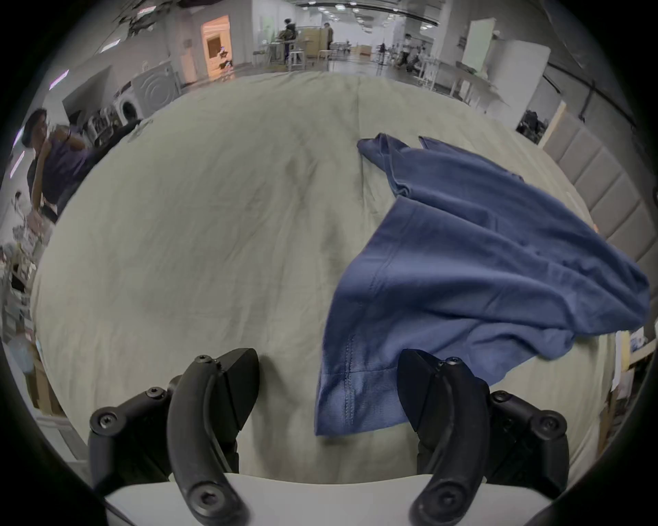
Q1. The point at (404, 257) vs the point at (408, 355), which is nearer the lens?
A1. The point at (408, 355) is closer to the camera.

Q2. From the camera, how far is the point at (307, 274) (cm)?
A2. 12.2 centimeters.

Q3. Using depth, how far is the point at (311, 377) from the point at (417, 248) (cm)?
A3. Just about 10.9 centimeters.

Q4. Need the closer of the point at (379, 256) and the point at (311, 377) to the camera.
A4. The point at (311, 377) is the nearer one.

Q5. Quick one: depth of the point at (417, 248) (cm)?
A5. 12.9 centimeters.

